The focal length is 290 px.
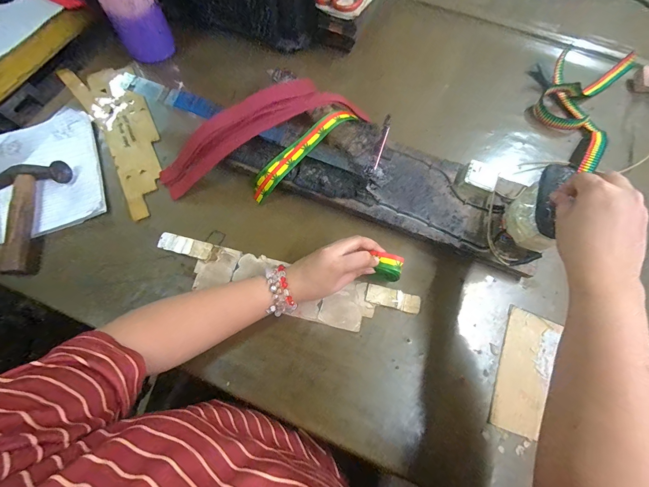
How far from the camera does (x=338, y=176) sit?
17.59 inches

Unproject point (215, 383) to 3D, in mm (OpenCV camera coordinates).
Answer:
(-143, 184, 382)

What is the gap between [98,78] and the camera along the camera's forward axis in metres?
0.55

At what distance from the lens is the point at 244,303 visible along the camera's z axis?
0.36 m

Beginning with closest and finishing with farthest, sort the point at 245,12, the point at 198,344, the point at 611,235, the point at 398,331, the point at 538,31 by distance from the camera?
the point at 611,235
the point at 198,344
the point at 398,331
the point at 245,12
the point at 538,31

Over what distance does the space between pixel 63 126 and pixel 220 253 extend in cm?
36.1

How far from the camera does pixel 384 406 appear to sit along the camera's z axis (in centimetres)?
38.3

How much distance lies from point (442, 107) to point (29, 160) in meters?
0.72

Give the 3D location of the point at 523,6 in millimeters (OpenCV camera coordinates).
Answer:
(437, -520, 638)

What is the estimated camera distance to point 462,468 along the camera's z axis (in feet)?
1.17

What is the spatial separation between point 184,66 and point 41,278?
18.47 inches

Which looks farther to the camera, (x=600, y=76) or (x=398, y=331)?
(x=600, y=76)

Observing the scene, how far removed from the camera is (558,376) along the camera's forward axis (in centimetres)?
26.7

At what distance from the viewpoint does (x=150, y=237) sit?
1.493 ft

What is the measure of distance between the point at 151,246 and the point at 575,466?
544 millimetres

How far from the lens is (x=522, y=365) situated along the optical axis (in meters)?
0.40

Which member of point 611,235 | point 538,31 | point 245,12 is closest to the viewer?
point 611,235

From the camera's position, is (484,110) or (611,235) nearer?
(611,235)

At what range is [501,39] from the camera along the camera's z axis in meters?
0.61

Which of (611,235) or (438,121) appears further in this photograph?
(438,121)

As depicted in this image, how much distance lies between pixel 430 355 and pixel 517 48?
644 millimetres

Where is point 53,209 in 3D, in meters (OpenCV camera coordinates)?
(-0.421, -0.052, 0.450)

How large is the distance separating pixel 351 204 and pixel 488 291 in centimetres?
24.5
